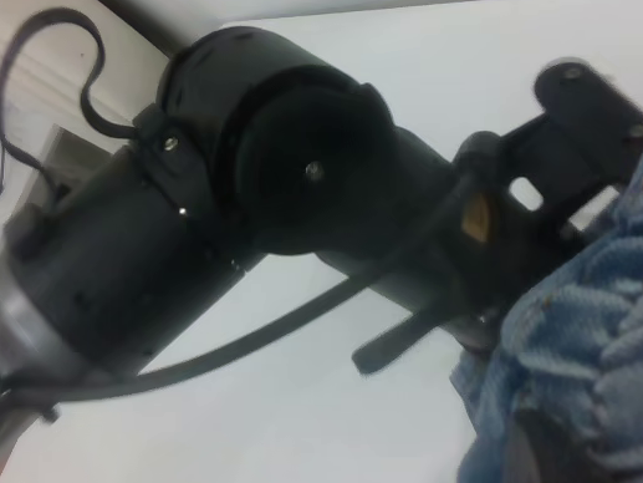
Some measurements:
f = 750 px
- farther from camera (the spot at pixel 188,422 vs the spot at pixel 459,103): spot at pixel 188,422
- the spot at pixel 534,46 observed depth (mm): 502
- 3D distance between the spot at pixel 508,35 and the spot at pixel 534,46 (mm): 27
